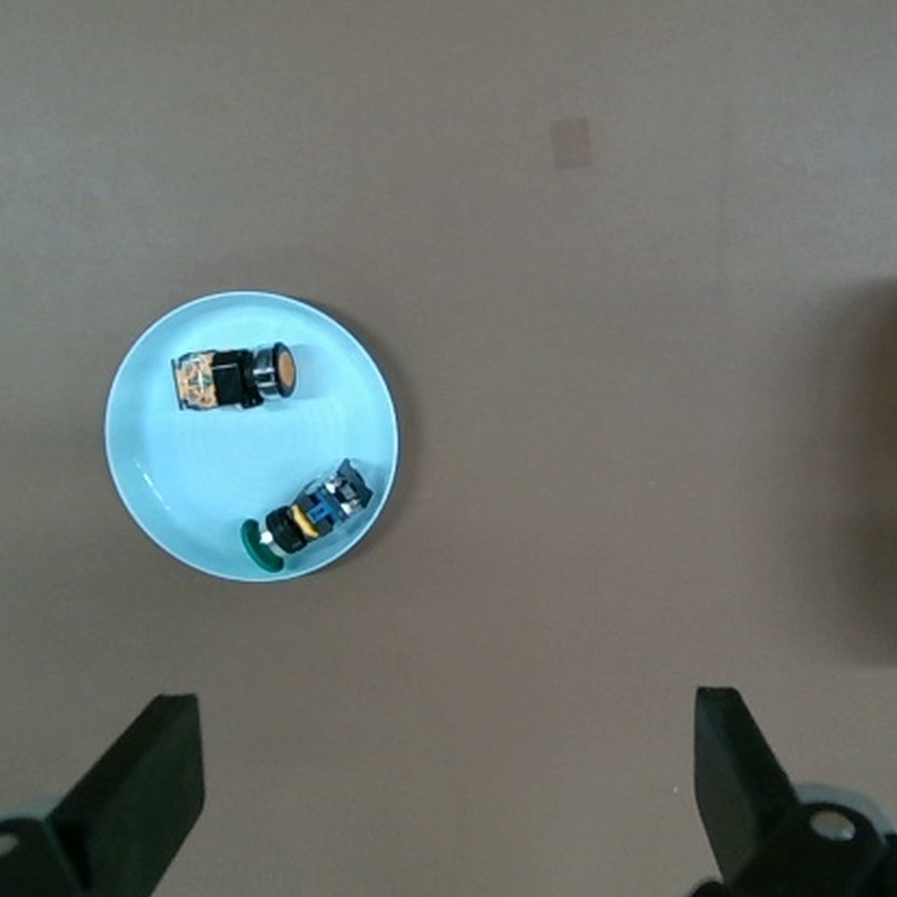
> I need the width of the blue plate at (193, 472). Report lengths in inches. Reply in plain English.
The physical width of the blue plate at (193, 472) comes out to 7.4 in.
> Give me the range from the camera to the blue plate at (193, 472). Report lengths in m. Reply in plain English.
The blue plate at (193, 472) has a depth from the camera of 0.548 m.
